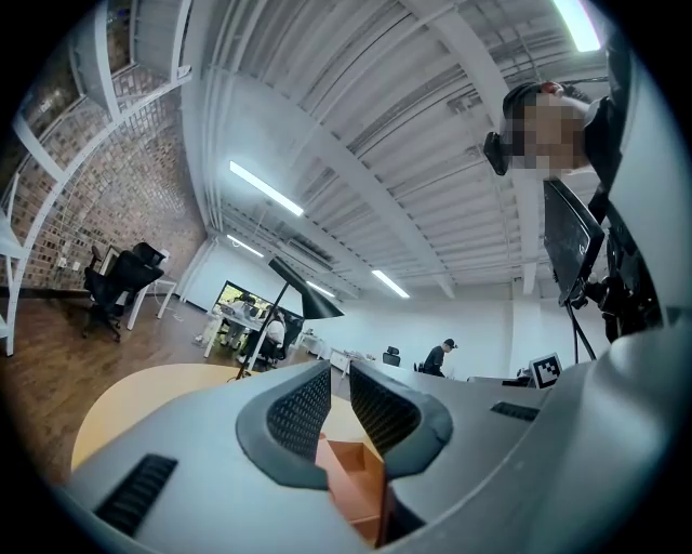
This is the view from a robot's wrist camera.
Prompt: What distance separates the surface at (x=382, y=145) from the surface at (x=389, y=354)?
[A] 5.45 m
[B] 3.77 m
[C] 7.88 m
Response: [B] 3.77 m

Prompt: Can you tell how far the surface at (x=382, y=145) is from the camera?
[A] 1.49 m
[B] 0.43 m
[C] 0.99 m
[D] 0.66 m
Response: [A] 1.49 m

Prompt: Please estimate how far the surface at (x=463, y=364) lies from the surface at (x=307, y=215).
[A] 4.10 m
[B] 2.10 m
Response: [A] 4.10 m

Prompt: Quick check: how far is the surface at (x=473, y=242) from the surface at (x=226, y=334)?
[A] 16.23 m
[B] 2.46 m
[C] 4.61 m
[D] 8.65 m
Response: [C] 4.61 m

Prompt: Guess how far the surface at (x=463, y=364) is from the lens.
[A] 2.45 m
[B] 3.62 m
[C] 5.36 m
Response: [A] 2.45 m

Prompt: Give me the range from the camera to the surface at (x=473, y=242).
[A] 5.49 m
[B] 3.46 m
[C] 1.38 m
[D] 2.18 m
Response: [D] 2.18 m

Prompt: Is the gap between the camera and the surface at (x=307, y=215) smaller than 5.9 m?
[A] No
[B] Yes
Response: [B] Yes

